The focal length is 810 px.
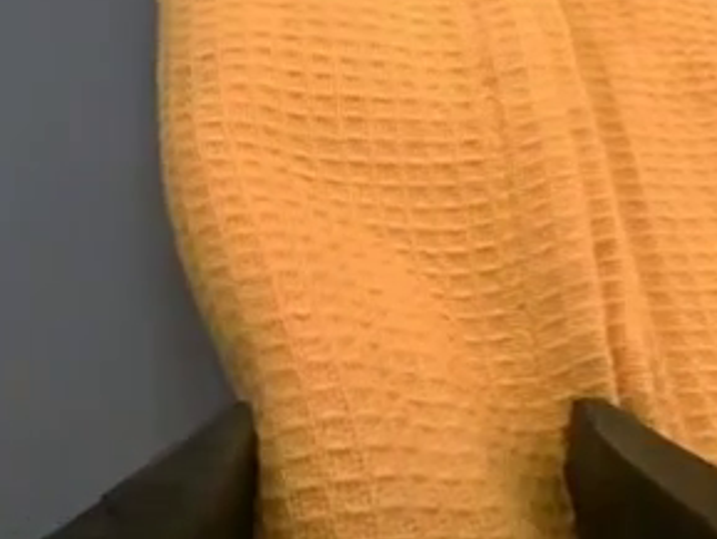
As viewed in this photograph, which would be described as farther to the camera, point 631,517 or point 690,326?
point 690,326

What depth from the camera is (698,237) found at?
0.418 feet

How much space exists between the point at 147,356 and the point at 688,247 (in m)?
0.09

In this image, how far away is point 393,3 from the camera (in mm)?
140

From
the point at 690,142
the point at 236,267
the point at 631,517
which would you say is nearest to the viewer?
the point at 631,517

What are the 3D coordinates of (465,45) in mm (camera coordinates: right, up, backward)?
(18, 38, -138)

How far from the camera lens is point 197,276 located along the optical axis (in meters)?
0.11

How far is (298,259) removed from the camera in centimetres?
11.0

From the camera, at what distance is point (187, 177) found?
0.382 feet

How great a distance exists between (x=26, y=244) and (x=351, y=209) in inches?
2.08

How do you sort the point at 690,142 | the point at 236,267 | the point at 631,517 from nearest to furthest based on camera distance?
the point at 631,517 → the point at 236,267 → the point at 690,142

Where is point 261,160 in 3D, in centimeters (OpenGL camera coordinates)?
(-1.4, 1.6, -11.8)

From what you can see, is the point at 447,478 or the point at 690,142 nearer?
the point at 447,478

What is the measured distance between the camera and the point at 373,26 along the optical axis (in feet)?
0.45

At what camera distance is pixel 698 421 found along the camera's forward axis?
112 mm

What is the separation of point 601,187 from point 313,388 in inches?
2.29

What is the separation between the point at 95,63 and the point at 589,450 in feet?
0.36

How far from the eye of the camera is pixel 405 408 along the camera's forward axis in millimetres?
102

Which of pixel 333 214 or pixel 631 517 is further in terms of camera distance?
pixel 333 214

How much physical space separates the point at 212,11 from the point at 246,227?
4.2 centimetres

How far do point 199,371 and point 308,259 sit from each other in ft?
0.08

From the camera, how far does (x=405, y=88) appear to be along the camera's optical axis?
0.428 ft

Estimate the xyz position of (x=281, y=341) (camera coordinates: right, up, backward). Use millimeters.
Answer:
(-10, -9, -103)
